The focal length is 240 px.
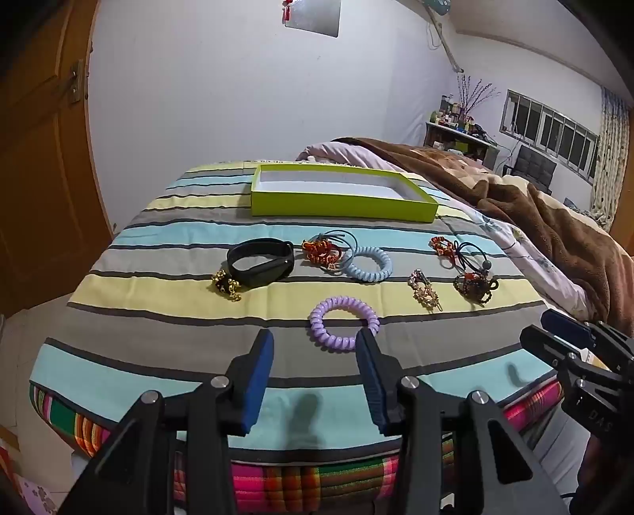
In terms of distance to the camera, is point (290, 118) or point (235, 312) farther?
point (290, 118)

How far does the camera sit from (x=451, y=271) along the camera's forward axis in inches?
10.19

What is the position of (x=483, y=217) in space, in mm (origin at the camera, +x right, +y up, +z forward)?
(445, 144, 513)

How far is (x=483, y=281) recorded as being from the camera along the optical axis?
21.6 cm

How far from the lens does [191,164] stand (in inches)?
44.23

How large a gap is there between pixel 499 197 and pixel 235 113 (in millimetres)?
1308

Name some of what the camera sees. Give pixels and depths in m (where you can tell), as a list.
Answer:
- gold hair clip (424, 291): 0.226 m
- purple coil hair tie (343, 324)
- light blue coil tie (368, 263)
- black wristband (261, 262)
- empty lime green box (340, 195): 0.304 m
- striped cloth (158, 294): 0.190 m

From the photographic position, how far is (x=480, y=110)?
5.652ft

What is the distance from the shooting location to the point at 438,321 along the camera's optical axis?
194 mm

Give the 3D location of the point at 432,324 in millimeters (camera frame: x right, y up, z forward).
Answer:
(103, -45, 192)

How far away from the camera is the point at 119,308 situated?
0.168m

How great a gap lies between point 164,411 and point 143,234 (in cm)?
28.1

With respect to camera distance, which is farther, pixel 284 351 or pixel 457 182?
pixel 457 182

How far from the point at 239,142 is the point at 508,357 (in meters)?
1.460

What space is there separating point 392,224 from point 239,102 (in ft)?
4.070

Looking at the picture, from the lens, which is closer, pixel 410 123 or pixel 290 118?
pixel 290 118

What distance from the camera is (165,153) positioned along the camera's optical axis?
0.996 meters

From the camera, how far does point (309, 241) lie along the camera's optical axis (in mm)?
261
